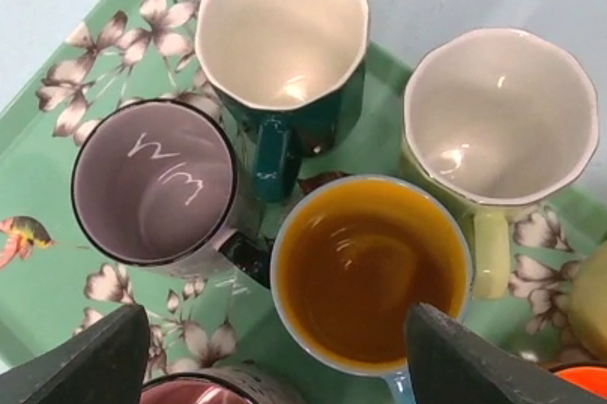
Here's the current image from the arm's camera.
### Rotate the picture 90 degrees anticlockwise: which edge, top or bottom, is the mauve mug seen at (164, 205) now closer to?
Bottom.

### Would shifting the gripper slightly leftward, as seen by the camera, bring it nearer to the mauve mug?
Yes.

